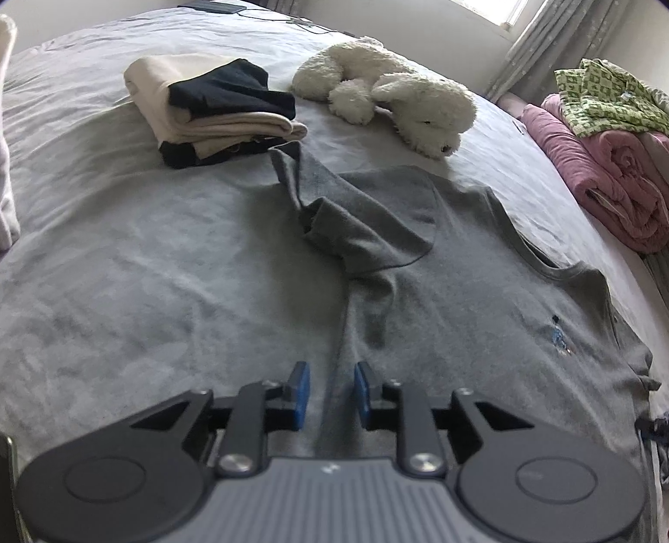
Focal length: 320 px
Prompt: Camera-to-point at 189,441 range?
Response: 7 centimetres

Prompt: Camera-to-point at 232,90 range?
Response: 28 centimetres

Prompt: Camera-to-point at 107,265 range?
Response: 17 centimetres

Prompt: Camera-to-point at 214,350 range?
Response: 16 centimetres

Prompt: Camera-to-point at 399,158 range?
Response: 39 centimetres

